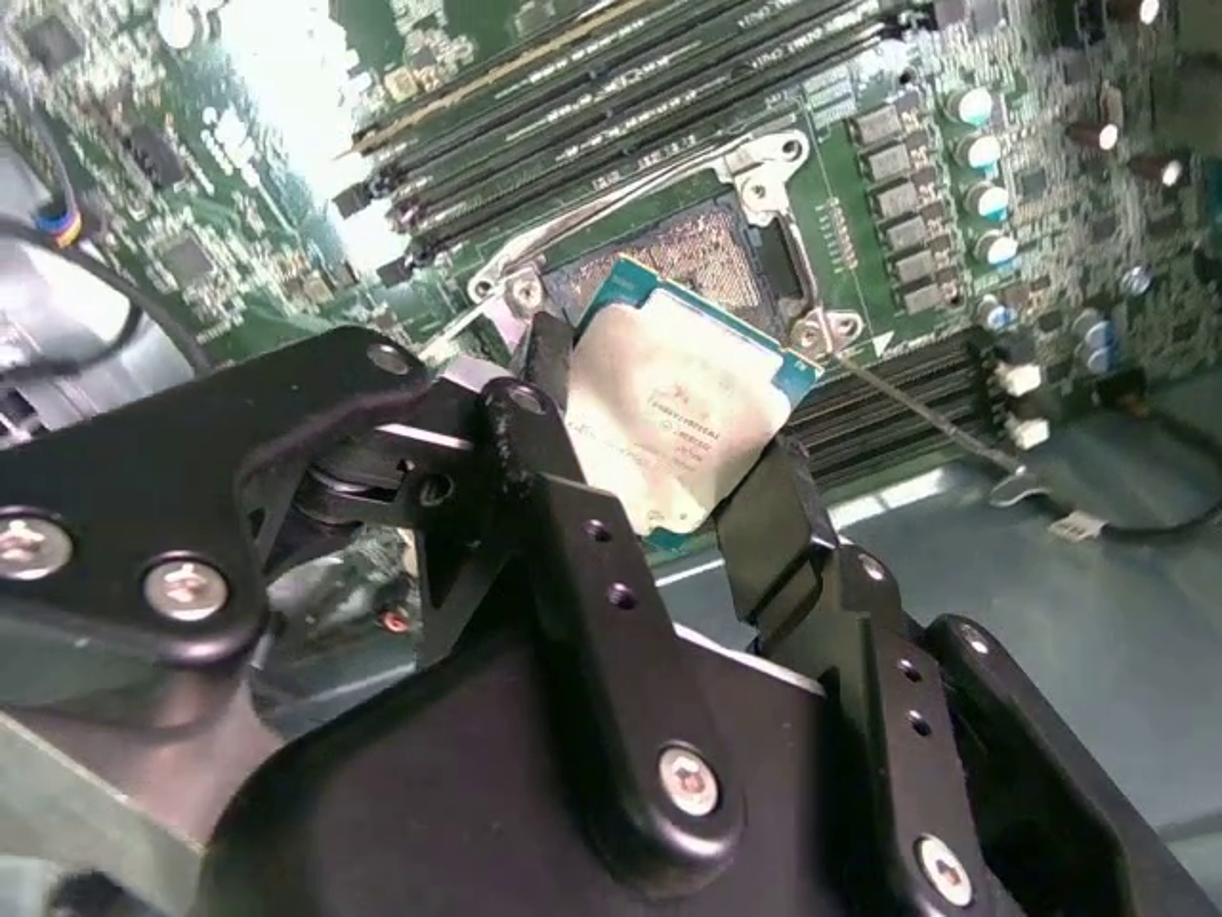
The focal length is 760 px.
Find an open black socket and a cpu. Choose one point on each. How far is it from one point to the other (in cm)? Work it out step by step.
Open black socket: at (678, 258), depth ≈ 21.7 cm
Cpu: at (673, 426), depth ≈ 14.6 cm
Difference in the image plane ≈ 5.2 cm
Depth difference = 21.7 - 14.6 = 7.1 cm
Distance = √(difference in the image plane² + depth difference²) = √(5.2² + 7.1²) = 8.8 cm
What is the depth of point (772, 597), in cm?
13.0
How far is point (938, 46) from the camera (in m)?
0.19
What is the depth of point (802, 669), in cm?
10.5
